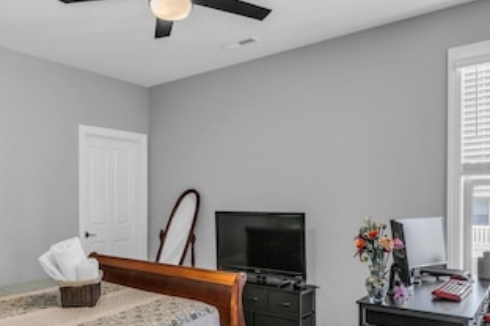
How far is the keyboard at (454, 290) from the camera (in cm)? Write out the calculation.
Edge pixels: (433, 288), (469, 292)
Actual size ≈ 19.6 cm
Apparent size = √((469 − 433)² + (292 − 288)²) = 36 px
Focal length ≈ 440 px
Distance = focal length × actual size / apparent size = 440 × 19.6 / 36 = 239.6 cm
